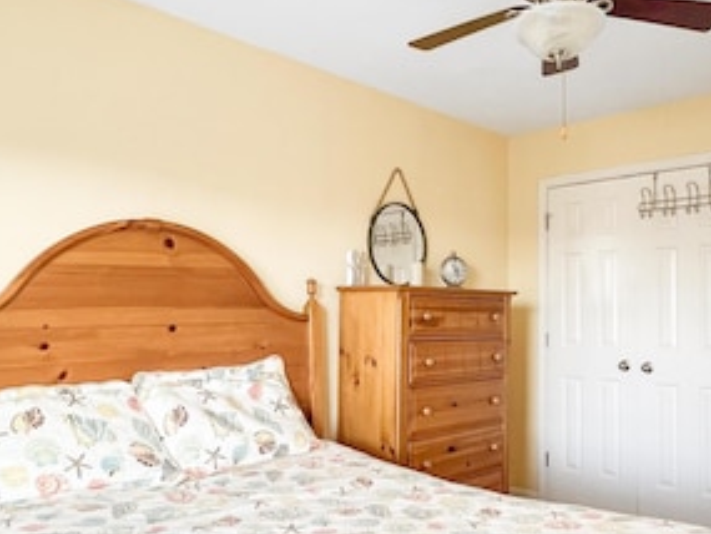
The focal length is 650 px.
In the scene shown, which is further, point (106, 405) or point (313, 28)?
point (313, 28)

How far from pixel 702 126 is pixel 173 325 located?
294cm

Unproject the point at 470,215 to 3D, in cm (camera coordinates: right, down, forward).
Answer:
(76, -31, 414)

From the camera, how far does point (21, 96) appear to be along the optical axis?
247cm

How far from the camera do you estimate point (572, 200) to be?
4060 mm

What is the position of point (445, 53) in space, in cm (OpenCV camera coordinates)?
(44, -99, 310)

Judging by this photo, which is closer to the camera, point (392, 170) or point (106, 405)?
point (106, 405)

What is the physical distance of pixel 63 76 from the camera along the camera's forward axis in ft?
8.41

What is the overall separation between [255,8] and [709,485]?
10.7 feet

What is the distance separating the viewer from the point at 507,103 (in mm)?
3767

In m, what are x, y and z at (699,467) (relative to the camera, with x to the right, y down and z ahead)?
(1.91, 1.12, 3.37)

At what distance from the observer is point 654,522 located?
5.44 ft

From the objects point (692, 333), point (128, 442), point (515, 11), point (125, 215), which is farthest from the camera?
point (692, 333)

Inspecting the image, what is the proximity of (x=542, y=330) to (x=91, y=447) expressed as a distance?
9.60ft

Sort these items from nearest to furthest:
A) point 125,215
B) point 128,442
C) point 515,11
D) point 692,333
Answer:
point 515,11, point 128,442, point 125,215, point 692,333

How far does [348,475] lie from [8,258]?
4.58 feet

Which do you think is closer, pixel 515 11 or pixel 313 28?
pixel 515 11

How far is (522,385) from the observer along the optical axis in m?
4.30

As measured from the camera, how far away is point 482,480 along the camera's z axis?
3.29 meters

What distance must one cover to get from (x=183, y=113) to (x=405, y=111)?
1382mm

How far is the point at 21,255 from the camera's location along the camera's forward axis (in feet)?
7.94

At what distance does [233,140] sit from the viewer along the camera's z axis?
9.88 feet

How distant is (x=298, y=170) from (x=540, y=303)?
1922 millimetres
